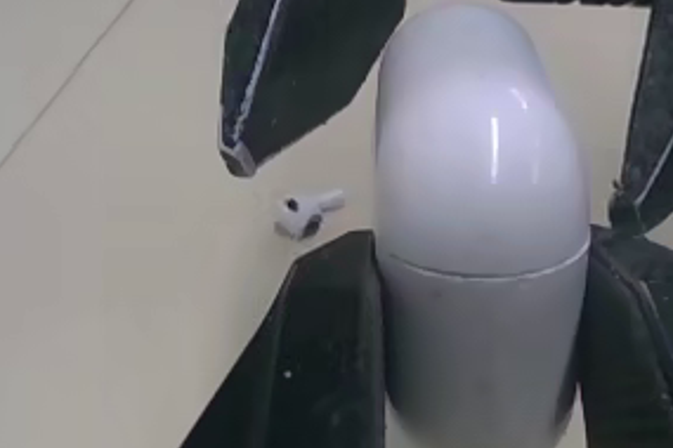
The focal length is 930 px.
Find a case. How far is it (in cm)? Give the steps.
Pixel: (468, 232)
Edges: (376, 238), (589, 238)
Apparent size = 589 - 376 = 213 px
Actual size ≈ 1.9 cm
Depth = focal length * actual size / apparent size = 930 * 1.9 / 213 = 8.3 cm
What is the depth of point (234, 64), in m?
0.120
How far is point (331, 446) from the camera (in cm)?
6.5
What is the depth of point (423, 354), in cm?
8.5
